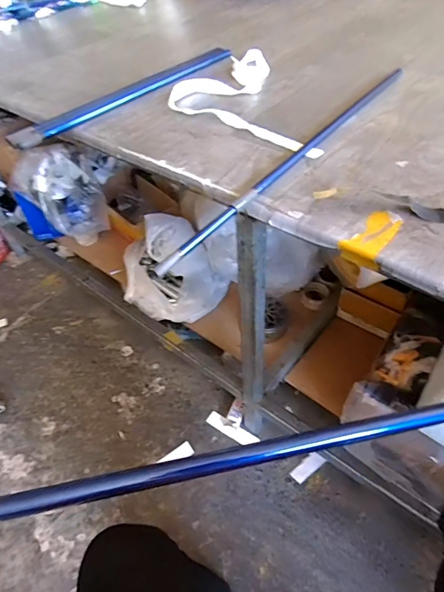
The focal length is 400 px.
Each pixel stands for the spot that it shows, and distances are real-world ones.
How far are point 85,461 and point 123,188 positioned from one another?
0.961m

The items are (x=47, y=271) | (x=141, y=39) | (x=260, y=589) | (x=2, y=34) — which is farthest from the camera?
(x=47, y=271)

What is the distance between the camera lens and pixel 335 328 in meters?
1.213

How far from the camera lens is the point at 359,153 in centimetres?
60.6

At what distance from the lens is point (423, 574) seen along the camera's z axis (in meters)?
0.890

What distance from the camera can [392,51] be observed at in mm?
886

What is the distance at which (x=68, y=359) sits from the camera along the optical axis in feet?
4.430

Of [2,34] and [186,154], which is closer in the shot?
[186,154]

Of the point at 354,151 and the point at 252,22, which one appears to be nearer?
the point at 354,151

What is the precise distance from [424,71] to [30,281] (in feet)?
4.670

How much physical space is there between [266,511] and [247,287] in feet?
2.073

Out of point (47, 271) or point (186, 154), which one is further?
point (47, 271)

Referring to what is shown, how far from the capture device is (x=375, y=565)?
0.913 metres

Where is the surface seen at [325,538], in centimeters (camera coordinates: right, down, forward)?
(24.6, 57.9, 95.7)

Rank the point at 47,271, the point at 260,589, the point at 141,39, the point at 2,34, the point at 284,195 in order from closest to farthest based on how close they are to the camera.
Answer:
the point at 284,195
the point at 260,589
the point at 141,39
the point at 2,34
the point at 47,271

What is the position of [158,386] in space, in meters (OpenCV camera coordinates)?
(-0.198, 0.282, 1.254)

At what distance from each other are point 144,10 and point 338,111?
3.148ft

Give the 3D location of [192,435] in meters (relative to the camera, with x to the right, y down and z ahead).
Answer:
(-0.084, 0.394, 1.136)

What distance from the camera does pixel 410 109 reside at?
0.693 meters

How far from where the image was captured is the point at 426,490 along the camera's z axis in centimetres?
88.4

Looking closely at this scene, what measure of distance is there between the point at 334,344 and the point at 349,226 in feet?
2.548

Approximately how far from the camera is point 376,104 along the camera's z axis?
0.715m

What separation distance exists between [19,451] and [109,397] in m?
0.277
